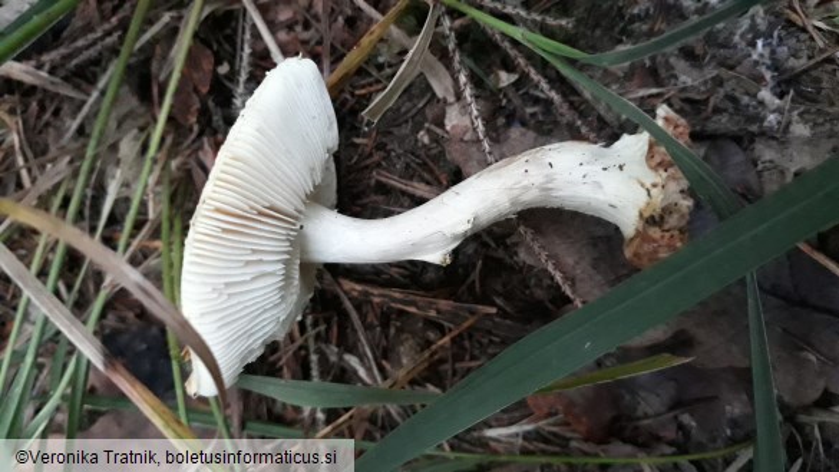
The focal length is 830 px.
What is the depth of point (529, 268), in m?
0.209
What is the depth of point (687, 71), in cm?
19.7
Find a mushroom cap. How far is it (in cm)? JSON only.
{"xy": [258, 221], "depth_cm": 16.9}
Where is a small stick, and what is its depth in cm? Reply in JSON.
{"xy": [466, 86], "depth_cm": 19.5}
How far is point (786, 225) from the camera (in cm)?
14.4
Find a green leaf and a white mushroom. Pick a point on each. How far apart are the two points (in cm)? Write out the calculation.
Green leaf: at (330, 393), depth ~ 19.0 cm
White mushroom: at (303, 227), depth ~ 19.0 cm
Difference across the image ~ 3.9 cm
Depth difference = 19.0 - 19.0 = 0.0 cm
Distance = sqrt(difference across the image**2 + depth difference**2) = sqrt(3.9**2 + 0.0**2) = 3.9 cm
